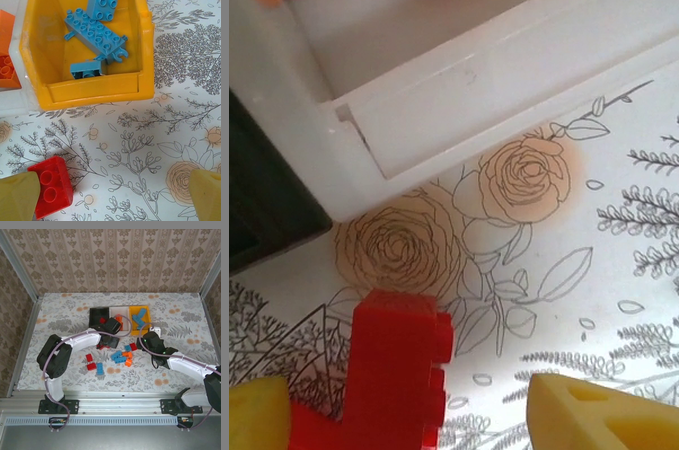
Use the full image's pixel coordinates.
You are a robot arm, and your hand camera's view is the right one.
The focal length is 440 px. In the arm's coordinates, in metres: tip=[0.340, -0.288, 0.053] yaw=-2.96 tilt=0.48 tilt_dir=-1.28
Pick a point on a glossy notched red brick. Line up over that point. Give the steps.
Glossy notched red brick: at (395, 352)
Where the gripper would land: (410, 389)
Gap right in the image: about -0.003 m
Gap up in the image: about 0.009 m
Image right, in the arm's axes = (cos(yaw), sin(yaw)) = (cos(-2.96), sin(-2.96)) = (-0.984, -0.181)
Image up, in the arm's axes = (-sin(yaw), cos(yaw)) = (0.181, -0.984)
Move = gap right * image right + gap up * image up = -0.003 * (-0.984, -0.181) + 0.009 * (0.181, -0.984) = (0.005, -0.008) m
Goal = tip + move = (0.340, -0.288) + (0.005, -0.008) = (0.345, -0.296) m
Distance to move = sqrt(0.005^2 + (-0.008)^2) = 0.009 m
Lined up already (within 0.02 m)? 0.009 < 0.02, so yes
